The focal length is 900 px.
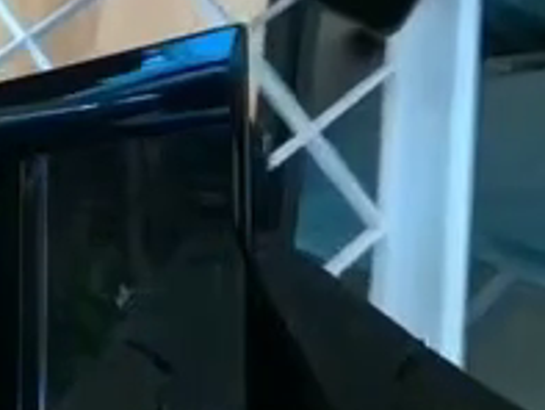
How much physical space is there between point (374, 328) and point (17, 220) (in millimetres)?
71

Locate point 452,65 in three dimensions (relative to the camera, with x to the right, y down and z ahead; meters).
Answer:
(0.036, -0.029, 0.188)

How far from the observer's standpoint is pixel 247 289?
9.0 centimetres

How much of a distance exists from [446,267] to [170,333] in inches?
4.47

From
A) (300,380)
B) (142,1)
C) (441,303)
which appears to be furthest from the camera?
(142,1)

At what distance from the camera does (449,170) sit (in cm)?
18.6

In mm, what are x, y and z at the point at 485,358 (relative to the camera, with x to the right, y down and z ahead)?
(264, 190, 1194)

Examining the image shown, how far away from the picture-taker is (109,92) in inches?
4.95

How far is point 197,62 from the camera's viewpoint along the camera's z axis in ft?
0.400

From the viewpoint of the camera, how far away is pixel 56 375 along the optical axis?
5.21 inches

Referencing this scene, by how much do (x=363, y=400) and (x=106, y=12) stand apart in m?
0.273

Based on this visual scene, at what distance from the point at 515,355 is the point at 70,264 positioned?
1.138m

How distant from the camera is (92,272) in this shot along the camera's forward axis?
132 mm

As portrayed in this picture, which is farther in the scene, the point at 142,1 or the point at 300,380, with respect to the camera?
the point at 142,1

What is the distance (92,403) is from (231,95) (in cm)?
6.5

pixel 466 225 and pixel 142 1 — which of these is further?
pixel 142 1

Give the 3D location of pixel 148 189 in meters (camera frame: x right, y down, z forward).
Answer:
(-0.018, -0.002, 0.130)

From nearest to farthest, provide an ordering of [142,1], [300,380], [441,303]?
[300,380] < [441,303] < [142,1]

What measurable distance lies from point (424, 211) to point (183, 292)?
0.107m

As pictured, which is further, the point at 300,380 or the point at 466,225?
the point at 466,225

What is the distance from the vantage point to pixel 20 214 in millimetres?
134

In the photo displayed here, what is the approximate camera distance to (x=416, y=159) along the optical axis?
0.188 meters

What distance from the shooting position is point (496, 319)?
120.2 cm
